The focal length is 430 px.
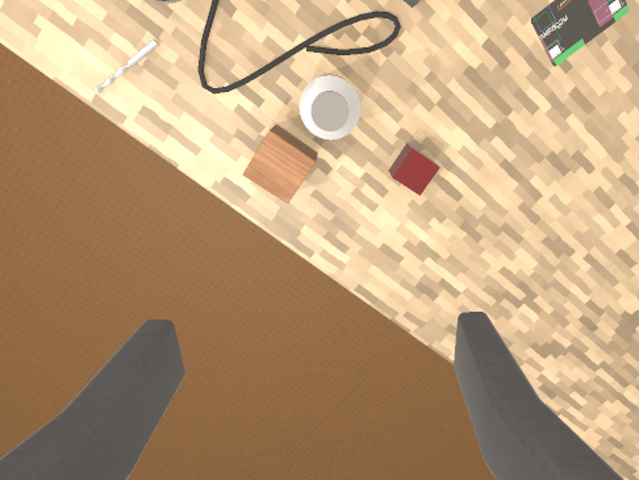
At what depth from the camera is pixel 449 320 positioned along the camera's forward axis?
53.8cm

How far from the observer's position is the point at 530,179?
1.541 ft

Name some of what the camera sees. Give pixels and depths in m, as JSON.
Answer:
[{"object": "block", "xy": [413, 168], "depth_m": 0.436}, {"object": "bottle", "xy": [330, 107], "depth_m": 0.347}, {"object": "cube", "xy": [280, 163], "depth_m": 0.424}, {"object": "card", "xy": [580, 13], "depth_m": 0.409}]

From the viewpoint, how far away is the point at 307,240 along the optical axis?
0.506 metres

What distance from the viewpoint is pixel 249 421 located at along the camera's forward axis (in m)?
1.552

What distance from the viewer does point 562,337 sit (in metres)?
0.543

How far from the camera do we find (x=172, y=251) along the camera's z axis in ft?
4.355

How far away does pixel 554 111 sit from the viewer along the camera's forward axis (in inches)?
17.43

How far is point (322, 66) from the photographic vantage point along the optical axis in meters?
0.440

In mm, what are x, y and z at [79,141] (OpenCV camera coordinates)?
(-610, -252, 1224)

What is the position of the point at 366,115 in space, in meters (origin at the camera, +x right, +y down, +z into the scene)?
(0.050, -0.129, 0.454)

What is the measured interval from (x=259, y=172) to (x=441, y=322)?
29.4 cm

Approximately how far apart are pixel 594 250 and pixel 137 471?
5.683 feet
